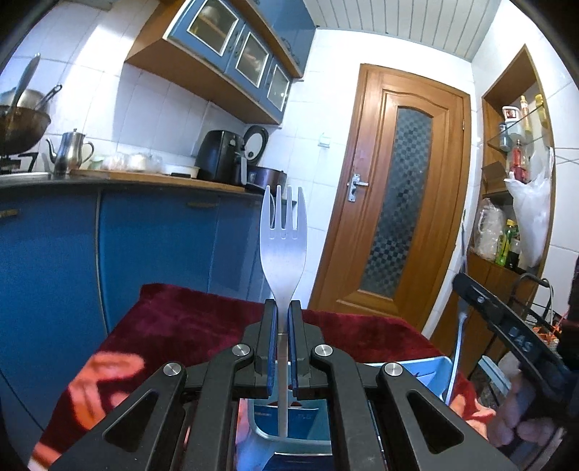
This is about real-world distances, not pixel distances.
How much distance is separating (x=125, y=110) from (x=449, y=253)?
6.528ft

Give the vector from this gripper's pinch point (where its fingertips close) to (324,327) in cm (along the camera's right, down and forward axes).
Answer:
(7.5, 11.5, 26.4)

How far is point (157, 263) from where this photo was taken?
583 millimetres

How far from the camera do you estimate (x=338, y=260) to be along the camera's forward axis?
143.9 centimetres

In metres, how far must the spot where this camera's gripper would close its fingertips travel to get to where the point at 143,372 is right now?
0.20

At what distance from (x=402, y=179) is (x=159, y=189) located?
1.33 m

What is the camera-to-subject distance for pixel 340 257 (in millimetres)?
1433

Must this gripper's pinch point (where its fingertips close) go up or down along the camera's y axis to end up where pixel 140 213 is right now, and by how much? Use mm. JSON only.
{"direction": "up", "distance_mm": 122}

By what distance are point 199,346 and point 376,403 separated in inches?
10.50

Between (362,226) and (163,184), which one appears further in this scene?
(362,226)

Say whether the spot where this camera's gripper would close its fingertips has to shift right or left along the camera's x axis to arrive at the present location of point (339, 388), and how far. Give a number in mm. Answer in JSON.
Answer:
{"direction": "right", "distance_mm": 17}

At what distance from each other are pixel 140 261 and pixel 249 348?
0.58 meters

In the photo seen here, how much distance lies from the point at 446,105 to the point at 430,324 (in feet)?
5.09

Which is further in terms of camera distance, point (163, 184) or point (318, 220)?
point (318, 220)

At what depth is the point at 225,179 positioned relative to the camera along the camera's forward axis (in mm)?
1060

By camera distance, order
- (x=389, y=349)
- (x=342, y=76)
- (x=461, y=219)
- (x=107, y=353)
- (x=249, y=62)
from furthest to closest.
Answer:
(x=342, y=76)
(x=461, y=219)
(x=249, y=62)
(x=389, y=349)
(x=107, y=353)

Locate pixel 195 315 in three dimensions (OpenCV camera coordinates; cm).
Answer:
(-14.8, 11.3, 33.6)

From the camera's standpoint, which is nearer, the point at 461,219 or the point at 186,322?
the point at 186,322

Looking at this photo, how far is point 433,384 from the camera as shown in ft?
0.51

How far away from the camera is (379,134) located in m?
1.23

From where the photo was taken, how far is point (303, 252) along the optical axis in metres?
0.12

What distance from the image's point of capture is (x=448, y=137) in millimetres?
1060

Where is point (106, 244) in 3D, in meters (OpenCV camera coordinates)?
(-0.420, -0.008, 0.401)

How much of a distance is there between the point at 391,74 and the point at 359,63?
254mm

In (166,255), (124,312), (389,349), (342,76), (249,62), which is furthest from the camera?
(342,76)

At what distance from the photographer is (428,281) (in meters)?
1.25

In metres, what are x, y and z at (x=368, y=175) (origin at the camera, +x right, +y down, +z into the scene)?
(0.530, -0.458, 1.299)
